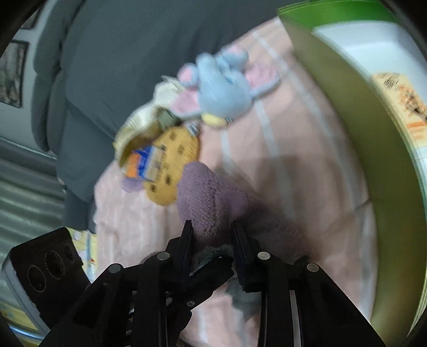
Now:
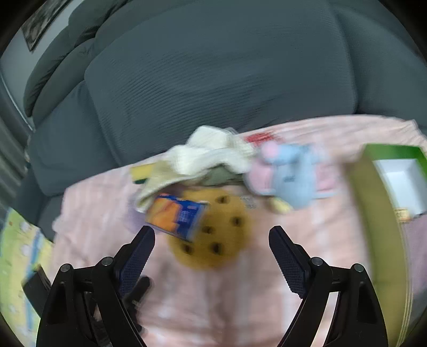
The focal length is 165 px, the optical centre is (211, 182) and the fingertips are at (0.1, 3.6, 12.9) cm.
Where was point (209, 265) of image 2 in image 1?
[167, 197]
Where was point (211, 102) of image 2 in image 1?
[152, 64]
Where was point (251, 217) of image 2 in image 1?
[202, 142]
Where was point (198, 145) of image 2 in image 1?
[149, 101]
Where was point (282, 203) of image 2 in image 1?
[211, 117]
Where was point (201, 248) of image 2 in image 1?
[162, 184]
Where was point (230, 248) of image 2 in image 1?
[176, 175]
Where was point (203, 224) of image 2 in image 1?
[162, 163]
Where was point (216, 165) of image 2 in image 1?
[156, 109]
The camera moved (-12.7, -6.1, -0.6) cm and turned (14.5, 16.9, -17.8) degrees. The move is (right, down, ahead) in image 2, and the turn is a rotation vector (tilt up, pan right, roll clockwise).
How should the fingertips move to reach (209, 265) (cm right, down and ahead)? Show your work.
Match in image 1: (167, 197)
Lens distortion: small
Without the rotation = (167, 197) rotated by (-14.5, -16.9, 17.8) degrees = (95, 220)
Shift in x = 95 − 209 = -114 px
Pixels from centre = 95 − 211 = -116 px
Depth = (focal length × move right − pixels from centre × move ahead) / shift = (165 × (-12.7) − (-116) × (-0.6)) / (-114) = (-2095.5 − 69.6) / (-114) = -2165.1 / (-114) = 19.0 cm
Right of the camera ≈ -0.3 cm
Down from the camera ≈ 10.5 cm
Offset = (right, down, depth) − fingertips = (-0.3, 10.5, 19.0) − (0.1, 3.6, 12.9) = (-0.4, 6.9, 6.1) cm
Between the fingers? no
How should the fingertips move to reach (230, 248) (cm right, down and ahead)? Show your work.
Match in image 1: (176, 175)
Lens distortion: small
Without the rotation = (176, 175) rotated by (-14.5, -16.9, 17.8) degrees = (117, 198)
Shift in x = 117 − 230 = -113 px
Pixels from centre = 117 − 211 = -94 px
Depth = (focal length × move right − pixels from centre × move ahead) / shift = (165 × (-12.7) − (-94) × (-0.6)) / (-113) = (-2095.5 − 56.4) / (-113) = -2151.9 / (-113) = 19.0 cm
Right of the camera ≈ 2.4 cm
Down from the camera ≈ 8.1 cm
Offset = (right, down, depth) − fingertips = (2.4, 8.1, 19.0) − (0.1, 3.6, 12.9) = (2.3, 4.5, 6.1) cm
Between the fingers? no
